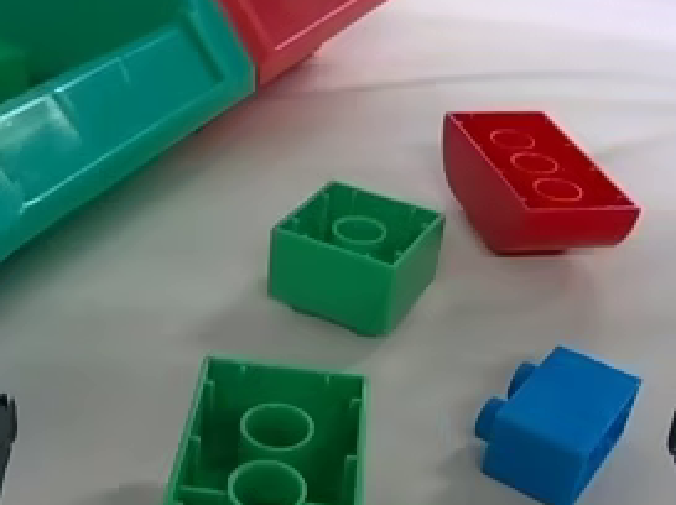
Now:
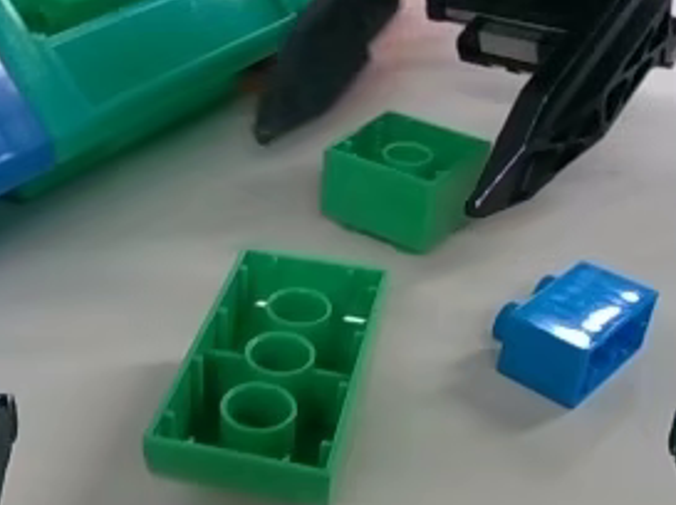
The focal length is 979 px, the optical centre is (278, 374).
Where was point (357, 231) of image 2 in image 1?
[311, 315]
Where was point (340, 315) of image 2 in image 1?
[325, 434]
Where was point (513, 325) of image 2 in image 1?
[500, 425]
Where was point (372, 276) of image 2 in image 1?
[352, 383]
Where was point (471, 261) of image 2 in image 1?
[438, 348]
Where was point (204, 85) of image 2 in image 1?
[139, 161]
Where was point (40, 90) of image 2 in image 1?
out of view
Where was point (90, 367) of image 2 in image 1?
[41, 501]
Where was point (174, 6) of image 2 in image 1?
[103, 77]
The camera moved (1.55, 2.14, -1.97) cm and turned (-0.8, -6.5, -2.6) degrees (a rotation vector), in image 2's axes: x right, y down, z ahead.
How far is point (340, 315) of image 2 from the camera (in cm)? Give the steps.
Match in image 1: (325, 434)
Lens distortion: small
Without the rotation = (325, 434) rotated by (0.8, 6.5, 2.6) degrees = (435, 426)
Disparity in y = 426 - 315 = 111 px
Pixels from centre = 426 - 374 = 52 px
Depth = (focal length * move down - pixels from centre * move ahead) / disparity = (979 * 2.14 - 52 * (-1.97)) / 111 = (2095.06 - (-102.44)) / 111 = 2197.5 / 111 = 19.8 cm
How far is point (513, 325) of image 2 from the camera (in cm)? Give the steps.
Match in image 1: (500, 425)
Lens distortion: small
Without the rotation = (500, 425) rotated by (0.8, 6.5, 2.6) degrees = (618, 426)
Disparity in x = 618 - 513 = 105 px
Pixels from centre = 618 - 278 = 340 px
Depth = (focal length * move right - pixels from centre * move ahead) / disparity = (979 * 1.55 - 340 * (-1.97)) / 105 = (1517.45 - (-669.8)) / 105 = 2187.25 / 105 = 20.8 cm
